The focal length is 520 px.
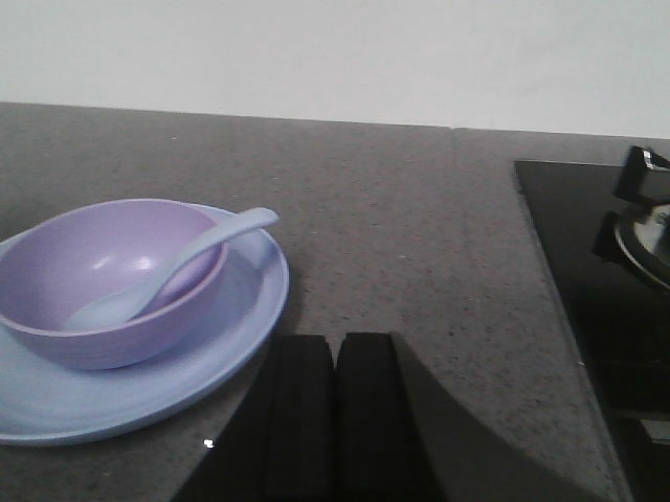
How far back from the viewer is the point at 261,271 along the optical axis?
35.6cm

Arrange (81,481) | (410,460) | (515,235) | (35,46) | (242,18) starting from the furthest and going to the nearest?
(35,46) → (242,18) → (515,235) → (81,481) → (410,460)

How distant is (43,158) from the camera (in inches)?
22.22

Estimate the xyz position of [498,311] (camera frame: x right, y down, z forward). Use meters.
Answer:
(0.115, 0.054, 0.356)

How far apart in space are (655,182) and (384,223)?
0.23 meters

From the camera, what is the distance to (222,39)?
0.63 meters

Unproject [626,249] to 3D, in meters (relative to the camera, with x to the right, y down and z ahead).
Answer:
(0.232, 0.013, 0.407)

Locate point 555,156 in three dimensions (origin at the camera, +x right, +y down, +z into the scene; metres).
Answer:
(0.249, -0.087, 0.576)

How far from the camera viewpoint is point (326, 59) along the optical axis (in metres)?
0.63

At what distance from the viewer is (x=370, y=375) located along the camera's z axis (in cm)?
9.4

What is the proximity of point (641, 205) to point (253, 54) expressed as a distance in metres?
0.46

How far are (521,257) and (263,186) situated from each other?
25.2cm

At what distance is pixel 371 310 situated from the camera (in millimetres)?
355

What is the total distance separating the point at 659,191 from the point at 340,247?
27.4 centimetres

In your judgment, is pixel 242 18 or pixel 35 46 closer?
pixel 242 18

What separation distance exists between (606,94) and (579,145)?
7.1 cm

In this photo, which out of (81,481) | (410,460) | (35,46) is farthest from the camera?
(35,46)

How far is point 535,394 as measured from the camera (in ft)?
0.97

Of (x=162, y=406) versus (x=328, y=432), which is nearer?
(x=328, y=432)

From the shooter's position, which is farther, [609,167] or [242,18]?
[242,18]

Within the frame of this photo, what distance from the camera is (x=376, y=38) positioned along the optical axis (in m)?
0.61

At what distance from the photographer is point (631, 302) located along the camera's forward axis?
14.21 inches

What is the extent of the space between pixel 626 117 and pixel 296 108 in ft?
1.32
